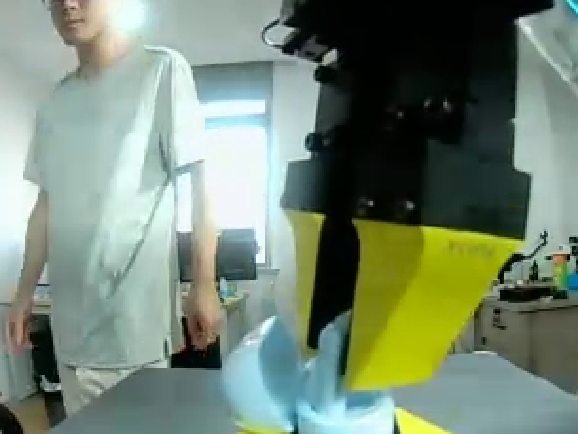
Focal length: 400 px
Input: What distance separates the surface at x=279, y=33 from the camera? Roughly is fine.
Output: roughly 2.7 m
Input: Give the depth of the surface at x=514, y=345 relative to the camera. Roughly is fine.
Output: roughly 1.3 m
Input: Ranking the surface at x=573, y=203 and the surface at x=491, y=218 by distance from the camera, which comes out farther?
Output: the surface at x=573, y=203
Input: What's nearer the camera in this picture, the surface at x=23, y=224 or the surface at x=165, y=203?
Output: the surface at x=165, y=203
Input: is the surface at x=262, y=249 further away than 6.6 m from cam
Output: no
